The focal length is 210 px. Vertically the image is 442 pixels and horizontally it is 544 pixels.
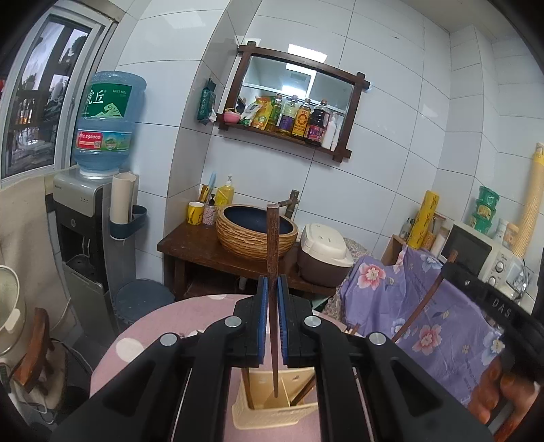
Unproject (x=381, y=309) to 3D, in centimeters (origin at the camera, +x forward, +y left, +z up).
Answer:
(81.0, -50.0, -37.3)

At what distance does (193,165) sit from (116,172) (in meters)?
0.431

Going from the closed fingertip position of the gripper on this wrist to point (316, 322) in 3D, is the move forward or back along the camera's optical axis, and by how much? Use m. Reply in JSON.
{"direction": "back", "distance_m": 0.056}

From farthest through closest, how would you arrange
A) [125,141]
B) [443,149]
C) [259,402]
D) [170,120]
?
1. [443,149]
2. [170,120]
3. [125,141]
4. [259,402]

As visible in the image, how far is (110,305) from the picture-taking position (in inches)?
27.37

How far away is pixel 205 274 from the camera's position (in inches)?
42.49

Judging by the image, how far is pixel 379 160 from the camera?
1112mm

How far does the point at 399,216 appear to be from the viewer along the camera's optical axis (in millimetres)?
1228

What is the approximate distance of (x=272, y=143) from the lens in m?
1.103

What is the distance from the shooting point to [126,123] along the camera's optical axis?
57.0 centimetres

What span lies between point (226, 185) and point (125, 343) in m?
0.941

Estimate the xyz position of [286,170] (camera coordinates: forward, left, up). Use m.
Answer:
(1.155, -0.079, 0.327)

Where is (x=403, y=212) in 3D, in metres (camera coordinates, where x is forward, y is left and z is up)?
(1.218, -0.891, 0.107)

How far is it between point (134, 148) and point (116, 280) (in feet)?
1.989

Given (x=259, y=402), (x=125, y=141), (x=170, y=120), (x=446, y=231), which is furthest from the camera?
(x=446, y=231)

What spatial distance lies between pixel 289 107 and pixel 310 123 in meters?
0.144

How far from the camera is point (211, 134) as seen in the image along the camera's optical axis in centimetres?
108.1

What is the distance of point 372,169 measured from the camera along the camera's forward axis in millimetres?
1133

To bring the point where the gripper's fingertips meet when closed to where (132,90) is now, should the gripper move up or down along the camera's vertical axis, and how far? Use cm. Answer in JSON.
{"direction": "up", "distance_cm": 53.6}

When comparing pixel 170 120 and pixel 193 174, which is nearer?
pixel 170 120

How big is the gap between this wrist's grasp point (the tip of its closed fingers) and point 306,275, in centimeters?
74.5

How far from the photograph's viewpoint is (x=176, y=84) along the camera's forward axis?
63.3cm

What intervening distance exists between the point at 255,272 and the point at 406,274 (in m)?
0.865

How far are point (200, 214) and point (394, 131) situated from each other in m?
1.267

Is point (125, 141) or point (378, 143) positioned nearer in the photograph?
point (125, 141)

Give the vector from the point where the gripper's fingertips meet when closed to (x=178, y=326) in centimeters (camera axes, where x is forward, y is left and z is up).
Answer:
(33.2, 24.5, -22.3)
